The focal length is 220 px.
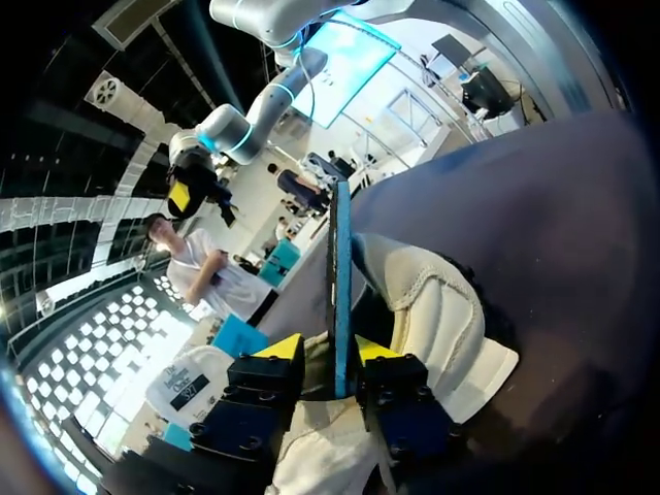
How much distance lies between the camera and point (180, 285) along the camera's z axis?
1086 millimetres

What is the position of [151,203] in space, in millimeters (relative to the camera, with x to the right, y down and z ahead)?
(-4859, -1333, 4399)

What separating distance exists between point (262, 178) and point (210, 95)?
2813mm

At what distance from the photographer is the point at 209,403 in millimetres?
106

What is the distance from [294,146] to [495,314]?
5620 millimetres

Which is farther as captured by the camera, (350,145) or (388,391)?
(350,145)

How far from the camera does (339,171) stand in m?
3.856

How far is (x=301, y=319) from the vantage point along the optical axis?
19.34 inches

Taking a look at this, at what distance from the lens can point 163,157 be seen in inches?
163.22

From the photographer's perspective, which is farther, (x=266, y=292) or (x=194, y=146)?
(x=266, y=292)

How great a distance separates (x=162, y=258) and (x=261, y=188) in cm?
428.6

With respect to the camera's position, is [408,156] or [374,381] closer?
[374,381]

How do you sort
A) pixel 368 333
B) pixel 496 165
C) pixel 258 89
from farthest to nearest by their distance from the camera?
pixel 258 89, pixel 496 165, pixel 368 333

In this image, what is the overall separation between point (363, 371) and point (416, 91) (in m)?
3.437

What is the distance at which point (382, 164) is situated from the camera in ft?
12.758

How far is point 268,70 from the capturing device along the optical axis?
405.2cm

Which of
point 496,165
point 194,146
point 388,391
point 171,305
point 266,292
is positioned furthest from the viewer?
point 171,305

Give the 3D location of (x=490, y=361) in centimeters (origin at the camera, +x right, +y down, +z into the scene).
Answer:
(9.2, 6.2, 8.7)

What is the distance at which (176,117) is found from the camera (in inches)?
132.61

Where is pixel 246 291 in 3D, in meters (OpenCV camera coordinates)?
(-0.490, 0.234, 1.233)

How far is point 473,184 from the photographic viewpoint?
0.238m

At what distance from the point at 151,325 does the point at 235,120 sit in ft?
24.721

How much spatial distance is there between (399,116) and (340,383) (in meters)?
3.461
